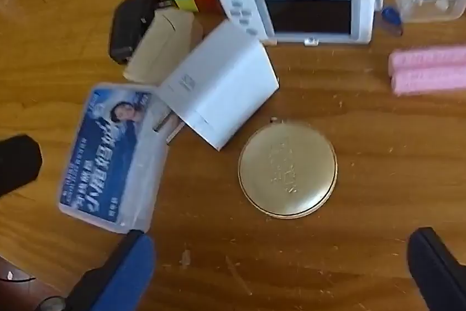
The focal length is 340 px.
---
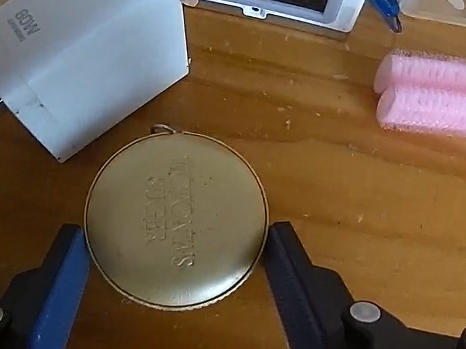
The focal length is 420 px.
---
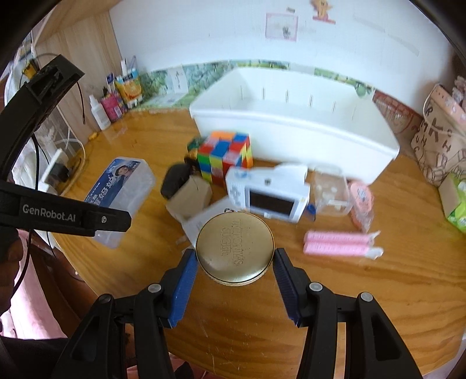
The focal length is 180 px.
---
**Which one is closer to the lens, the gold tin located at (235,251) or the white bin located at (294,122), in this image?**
The gold tin.

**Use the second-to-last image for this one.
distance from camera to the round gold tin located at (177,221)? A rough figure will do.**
4 inches.

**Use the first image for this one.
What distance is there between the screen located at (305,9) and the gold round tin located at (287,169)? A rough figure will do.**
4 inches.

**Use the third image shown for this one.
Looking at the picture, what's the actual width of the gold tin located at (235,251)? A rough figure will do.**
2 inches.

